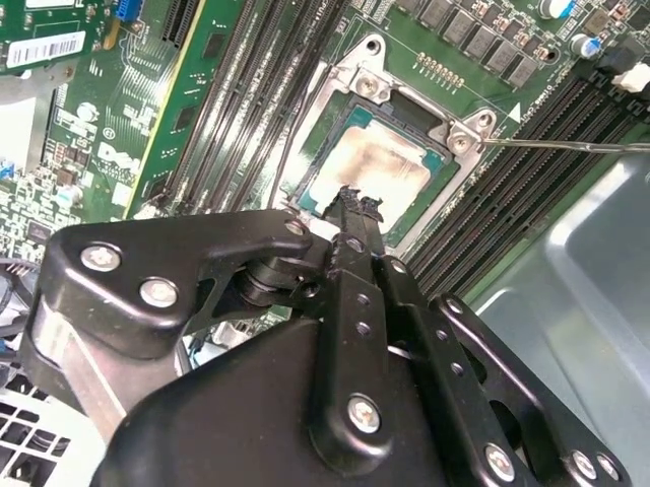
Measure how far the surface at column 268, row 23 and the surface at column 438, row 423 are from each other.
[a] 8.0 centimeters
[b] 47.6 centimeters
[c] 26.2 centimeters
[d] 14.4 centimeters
d
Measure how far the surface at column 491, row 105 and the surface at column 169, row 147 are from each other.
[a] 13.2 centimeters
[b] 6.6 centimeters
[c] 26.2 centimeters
a
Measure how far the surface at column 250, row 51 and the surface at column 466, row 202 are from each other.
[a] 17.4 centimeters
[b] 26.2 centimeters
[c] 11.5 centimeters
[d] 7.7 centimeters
c
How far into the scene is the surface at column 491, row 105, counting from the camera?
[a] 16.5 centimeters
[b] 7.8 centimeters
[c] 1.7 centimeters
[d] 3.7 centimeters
a
